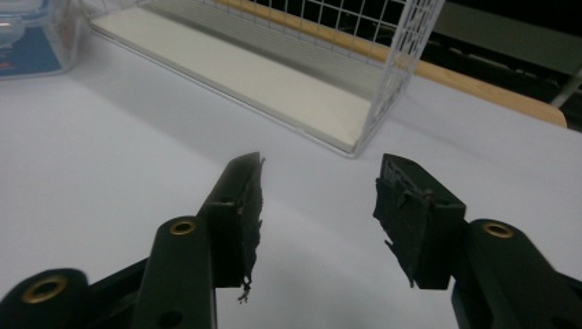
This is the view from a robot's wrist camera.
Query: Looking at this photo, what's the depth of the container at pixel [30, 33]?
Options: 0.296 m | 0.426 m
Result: 0.296 m
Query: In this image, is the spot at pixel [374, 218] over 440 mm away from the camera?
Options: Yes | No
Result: No
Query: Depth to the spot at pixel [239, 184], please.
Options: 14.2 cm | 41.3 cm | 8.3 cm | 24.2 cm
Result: 8.3 cm
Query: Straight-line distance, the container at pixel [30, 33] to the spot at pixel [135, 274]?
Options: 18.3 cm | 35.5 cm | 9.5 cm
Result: 35.5 cm
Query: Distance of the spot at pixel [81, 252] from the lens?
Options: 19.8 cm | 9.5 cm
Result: 19.8 cm
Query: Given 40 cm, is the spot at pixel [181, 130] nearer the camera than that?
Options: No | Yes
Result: Yes
